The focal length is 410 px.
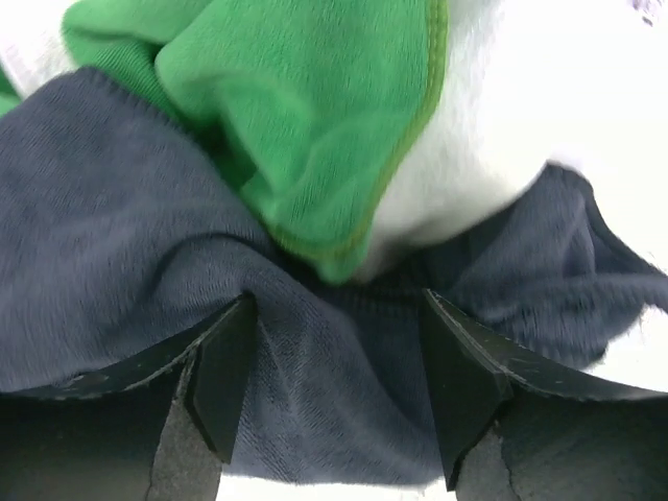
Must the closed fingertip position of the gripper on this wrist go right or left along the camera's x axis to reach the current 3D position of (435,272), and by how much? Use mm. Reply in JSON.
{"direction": "right", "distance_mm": 40}

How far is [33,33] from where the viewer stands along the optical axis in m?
0.195

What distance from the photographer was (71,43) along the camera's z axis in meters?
0.168

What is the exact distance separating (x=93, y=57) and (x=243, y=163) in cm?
7.2

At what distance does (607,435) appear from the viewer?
0.048 metres

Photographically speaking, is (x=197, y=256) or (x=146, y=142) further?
(x=146, y=142)

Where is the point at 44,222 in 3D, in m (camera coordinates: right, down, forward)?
(-0.110, -0.011, 0.151)

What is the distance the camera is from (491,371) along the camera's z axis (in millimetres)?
81

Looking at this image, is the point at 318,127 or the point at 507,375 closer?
the point at 507,375

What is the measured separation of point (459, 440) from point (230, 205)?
107 millimetres

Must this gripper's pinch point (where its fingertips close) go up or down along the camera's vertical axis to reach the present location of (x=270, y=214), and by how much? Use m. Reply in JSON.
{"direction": "up", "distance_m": 0.033}

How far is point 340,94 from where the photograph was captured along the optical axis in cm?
13.2

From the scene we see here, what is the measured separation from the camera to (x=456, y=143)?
13.4 centimetres

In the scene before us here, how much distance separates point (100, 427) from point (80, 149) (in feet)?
0.448

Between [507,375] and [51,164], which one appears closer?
[507,375]

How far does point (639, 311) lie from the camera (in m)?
0.145

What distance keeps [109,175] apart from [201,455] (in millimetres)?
117

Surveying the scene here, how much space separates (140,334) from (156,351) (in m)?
0.055

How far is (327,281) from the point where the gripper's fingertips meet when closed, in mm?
8

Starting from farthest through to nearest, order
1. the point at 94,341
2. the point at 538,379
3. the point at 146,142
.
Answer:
the point at 146,142 → the point at 94,341 → the point at 538,379

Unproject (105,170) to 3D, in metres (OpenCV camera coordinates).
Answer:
(-0.092, -0.032, 0.160)

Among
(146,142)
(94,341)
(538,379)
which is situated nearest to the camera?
(538,379)

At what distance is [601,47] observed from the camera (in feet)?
0.449

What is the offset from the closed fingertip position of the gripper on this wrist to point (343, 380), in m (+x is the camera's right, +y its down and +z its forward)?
(0.003, 0.024, -0.012)

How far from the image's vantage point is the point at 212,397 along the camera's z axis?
10.0 cm

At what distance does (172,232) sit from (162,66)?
6.8 cm

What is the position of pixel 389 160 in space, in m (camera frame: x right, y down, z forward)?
(0.015, -0.028, 0.124)
